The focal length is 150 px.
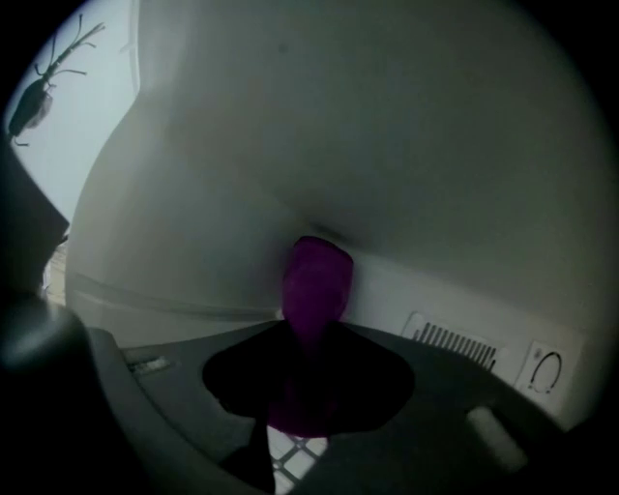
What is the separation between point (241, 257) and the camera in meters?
0.111

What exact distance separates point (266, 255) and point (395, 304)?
12.7 cm

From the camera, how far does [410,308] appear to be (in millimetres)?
111

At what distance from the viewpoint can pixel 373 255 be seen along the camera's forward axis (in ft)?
0.449

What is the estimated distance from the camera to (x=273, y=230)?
0.404ft

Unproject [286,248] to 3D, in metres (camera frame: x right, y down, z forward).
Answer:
(-0.023, 0.003, 0.141)

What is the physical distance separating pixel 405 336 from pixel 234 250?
0.538 ft

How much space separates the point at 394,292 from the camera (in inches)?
4.84

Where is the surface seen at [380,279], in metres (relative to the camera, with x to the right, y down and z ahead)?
(0.069, 0.033, 0.133)

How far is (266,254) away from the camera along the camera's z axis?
0.418ft

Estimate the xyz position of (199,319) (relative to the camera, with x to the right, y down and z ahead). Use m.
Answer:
(-0.091, 0.061, 0.096)

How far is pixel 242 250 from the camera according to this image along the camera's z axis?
0.110 metres

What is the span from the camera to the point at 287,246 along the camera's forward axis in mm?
140

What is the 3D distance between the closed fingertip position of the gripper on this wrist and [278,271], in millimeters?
52

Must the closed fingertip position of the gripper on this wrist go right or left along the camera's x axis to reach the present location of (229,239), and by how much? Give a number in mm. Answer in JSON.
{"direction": "left", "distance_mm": 53}

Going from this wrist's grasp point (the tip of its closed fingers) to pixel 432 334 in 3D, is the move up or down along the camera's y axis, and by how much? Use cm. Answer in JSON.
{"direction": "down", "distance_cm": 2.5}

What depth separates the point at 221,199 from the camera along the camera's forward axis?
0.087 m

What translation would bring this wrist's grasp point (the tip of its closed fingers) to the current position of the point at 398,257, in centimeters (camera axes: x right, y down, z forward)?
(8.3, -4.3, 0.8)

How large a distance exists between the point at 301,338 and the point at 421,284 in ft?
0.369

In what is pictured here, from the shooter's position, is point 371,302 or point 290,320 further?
point 371,302

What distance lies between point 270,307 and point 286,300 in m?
0.057

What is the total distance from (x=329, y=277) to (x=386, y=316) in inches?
2.85

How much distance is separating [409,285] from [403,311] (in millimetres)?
25

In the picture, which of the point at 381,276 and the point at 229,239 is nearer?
the point at 229,239
